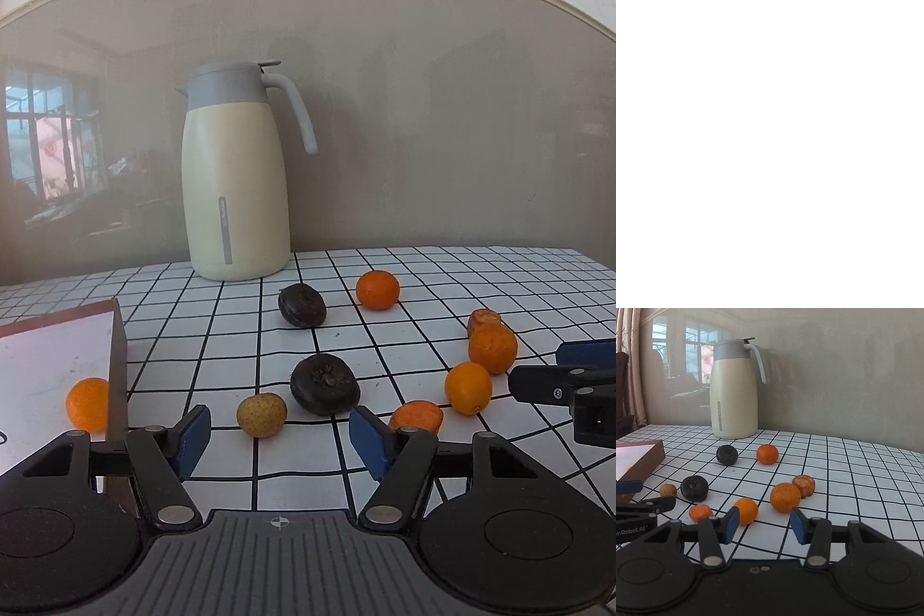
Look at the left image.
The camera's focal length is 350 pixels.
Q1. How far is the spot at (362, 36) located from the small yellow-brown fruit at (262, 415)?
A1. I get 21 inches.

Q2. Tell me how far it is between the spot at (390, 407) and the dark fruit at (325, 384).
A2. Close to 2 inches.

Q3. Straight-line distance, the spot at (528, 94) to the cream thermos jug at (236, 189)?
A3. About 22 inches apart.

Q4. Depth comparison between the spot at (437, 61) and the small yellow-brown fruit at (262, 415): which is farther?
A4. The spot at (437, 61) is deeper.

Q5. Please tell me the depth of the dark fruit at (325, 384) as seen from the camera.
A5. It's roughly 8 inches from the lens.

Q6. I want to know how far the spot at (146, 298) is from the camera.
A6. The camera is 15 inches from the spot at (146, 298).

